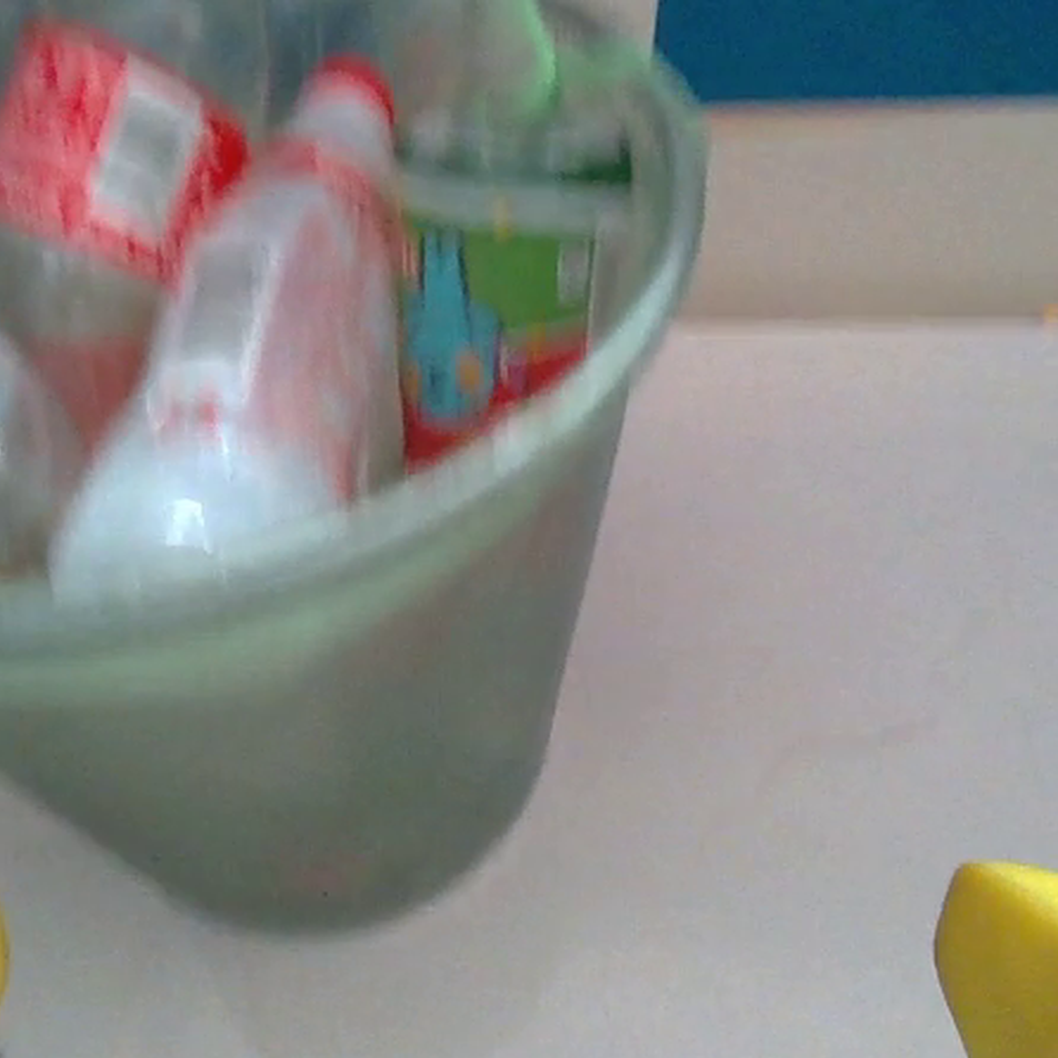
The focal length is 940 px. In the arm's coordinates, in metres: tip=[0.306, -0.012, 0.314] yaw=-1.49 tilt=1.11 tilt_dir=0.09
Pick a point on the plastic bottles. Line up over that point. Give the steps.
Plastic bottles: pixel (243, 354)
Going straight down, the gripper lands: below the picture
Error right in the picture ≈ -0.047 m
Error up in the picture ≈ 0.128 m
Picture right, in the arm's axes = (cos(yaw), sin(yaw)) = (cos(-1.49), sin(-1.49)) = (0.081, -0.997)
Picture up, in the arm's axes = (-sin(yaw), cos(yaw)) = (0.997, 0.081)
Move = error right · picture right + error up · picture up = -0.047 · (0.081, -0.997) + 0.128 · (0.997, 0.081) = (0.124, 0.057) m
Goal = tip + move = (0.306, -0.012) + (0.124, 0.057) = (0.430, 0.045) m
Distance to move = √(0.124² + 0.057²) = 0.136 m
Lined up already (within 0.02 m)? 0.136 ≥ 0.02, so no
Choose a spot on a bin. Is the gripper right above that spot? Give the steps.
Bin: pixel (335, 757)
Going straight down, the gripper lands: below the picture
Error right in the picture ≈ -0.034 m
Error up in the picture ≈ 0.075 m
Picture right, in the arm's axes = (cos(yaw), sin(yaw)) = (cos(-1.49), sin(-1.49)) = (0.081, -0.997)
Picture up, in the arm's axes = (-sin(yaw), cos(yaw)) = (0.997, 0.081)
Move = error right · picture right + error up · picture up = -0.034 · (0.081, -0.997) + 0.075 · (0.997, 0.081) = (0.072, 0.040) m
Goal = tip + move = (0.306, -0.012) + (0.072, 0.040) = (0.378, 0.028) m
Distance to move = √(0.072² + 0.040²) = 0.082 m
Lined up (within 0.02 m)? 0.082 ≥ 0.02, so no
